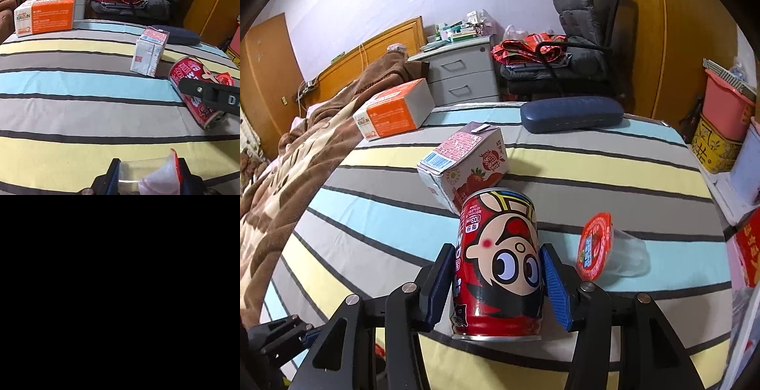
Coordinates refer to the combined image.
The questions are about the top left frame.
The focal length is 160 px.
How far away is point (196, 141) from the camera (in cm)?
14.8

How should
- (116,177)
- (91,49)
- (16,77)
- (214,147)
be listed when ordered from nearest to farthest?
(116,177) → (214,147) → (16,77) → (91,49)

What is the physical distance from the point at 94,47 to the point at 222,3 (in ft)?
2.684

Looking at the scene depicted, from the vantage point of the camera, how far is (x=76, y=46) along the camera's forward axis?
249 millimetres

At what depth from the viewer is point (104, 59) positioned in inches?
9.09

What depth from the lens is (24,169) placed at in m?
0.105

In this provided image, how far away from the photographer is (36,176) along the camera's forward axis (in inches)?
4.06

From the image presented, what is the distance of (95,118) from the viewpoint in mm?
152

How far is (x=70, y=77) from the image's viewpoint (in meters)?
0.192

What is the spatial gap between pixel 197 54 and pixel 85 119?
297mm

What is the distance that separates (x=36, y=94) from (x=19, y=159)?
3.10 inches

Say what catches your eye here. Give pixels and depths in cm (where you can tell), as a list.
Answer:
- striped cloth (48, 104): 15.7 cm
- clear plastic cup (142, 176)
- orange-and-white box (46, 15): 25.4 cm

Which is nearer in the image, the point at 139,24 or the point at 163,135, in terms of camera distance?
the point at 163,135

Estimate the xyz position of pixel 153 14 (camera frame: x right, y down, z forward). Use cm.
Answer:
(16.3, -46.4, 77.3)

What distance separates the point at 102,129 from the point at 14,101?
4.39 inches

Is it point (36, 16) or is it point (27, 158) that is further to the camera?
point (36, 16)

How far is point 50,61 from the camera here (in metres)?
0.211

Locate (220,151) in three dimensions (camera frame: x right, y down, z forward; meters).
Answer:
(0.113, 0.058, 0.143)
